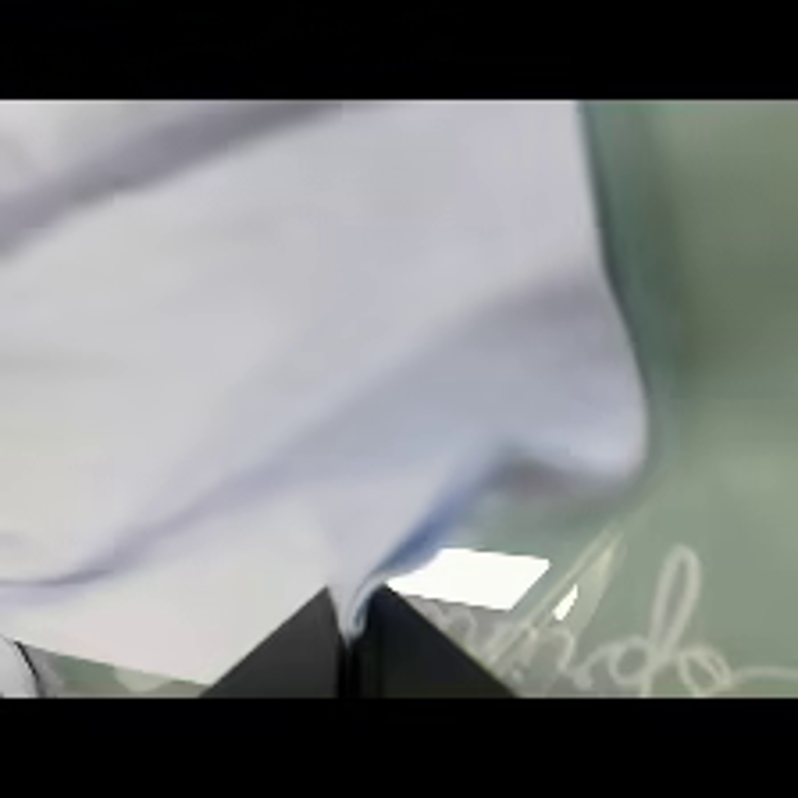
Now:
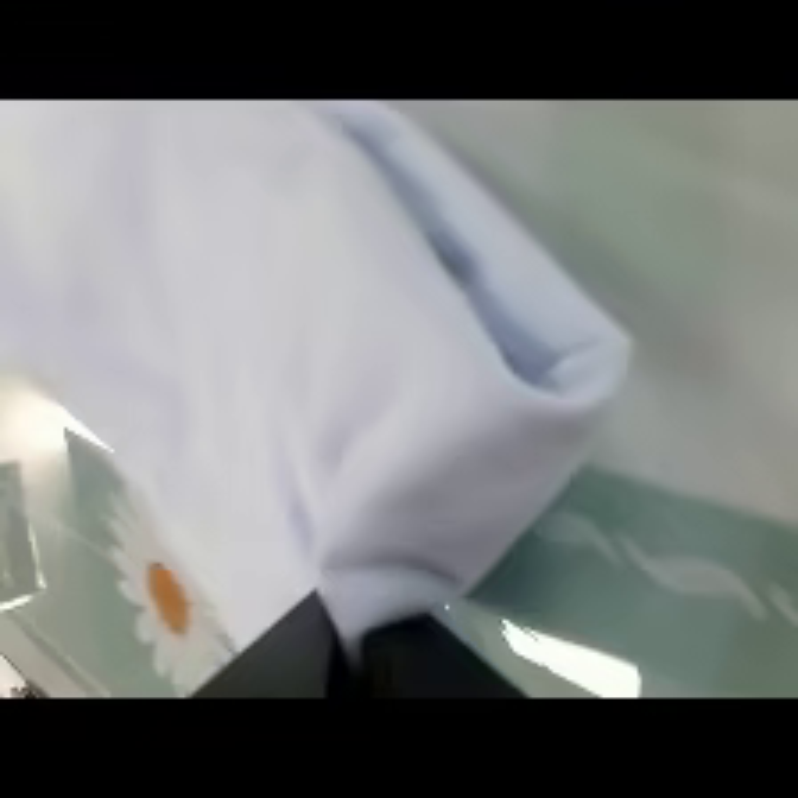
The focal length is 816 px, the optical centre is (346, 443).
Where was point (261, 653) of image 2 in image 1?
on the gripper
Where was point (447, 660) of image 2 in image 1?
on the gripper
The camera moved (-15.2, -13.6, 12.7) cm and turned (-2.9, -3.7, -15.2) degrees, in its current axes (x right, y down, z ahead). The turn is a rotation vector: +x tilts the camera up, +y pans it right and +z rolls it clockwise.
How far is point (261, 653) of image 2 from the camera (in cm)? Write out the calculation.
Same point in image 1: it moves with the camera, so can't triangulate
Depth by eye ≈ 14.6 cm
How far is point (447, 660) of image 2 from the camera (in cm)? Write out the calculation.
Same point in image 1: it moves with the camera, so can't triangulate
Depth by eye ≈ 14.3 cm
